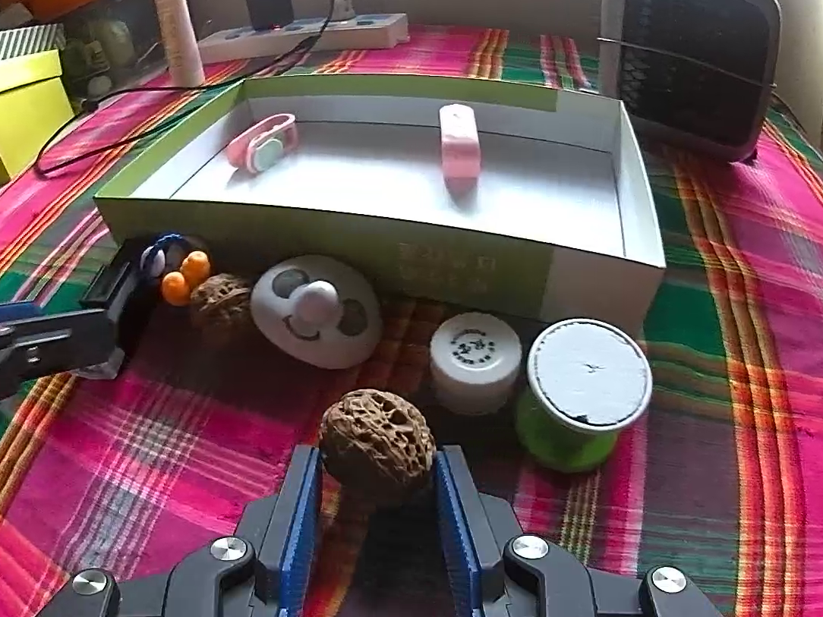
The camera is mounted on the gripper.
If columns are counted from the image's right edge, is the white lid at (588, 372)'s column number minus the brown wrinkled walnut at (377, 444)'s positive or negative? negative
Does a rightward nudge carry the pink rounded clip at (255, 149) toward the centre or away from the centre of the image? toward the centre
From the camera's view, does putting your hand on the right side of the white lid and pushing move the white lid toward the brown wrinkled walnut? yes
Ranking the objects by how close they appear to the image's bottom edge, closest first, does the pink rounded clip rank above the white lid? no
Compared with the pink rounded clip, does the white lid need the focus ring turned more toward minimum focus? yes
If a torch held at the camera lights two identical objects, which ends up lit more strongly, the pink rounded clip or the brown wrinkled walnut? the brown wrinkled walnut
